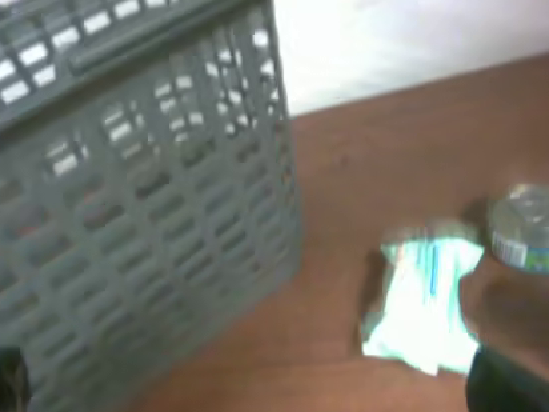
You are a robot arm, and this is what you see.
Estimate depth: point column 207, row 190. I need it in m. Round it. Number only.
0.31
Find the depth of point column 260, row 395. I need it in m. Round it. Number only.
0.35
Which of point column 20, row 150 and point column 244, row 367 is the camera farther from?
point column 244, row 367
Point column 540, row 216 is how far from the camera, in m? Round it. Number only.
0.37
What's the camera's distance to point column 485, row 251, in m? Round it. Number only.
0.40
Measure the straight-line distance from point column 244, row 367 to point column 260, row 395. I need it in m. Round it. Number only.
0.03
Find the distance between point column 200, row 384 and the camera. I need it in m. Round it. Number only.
0.37
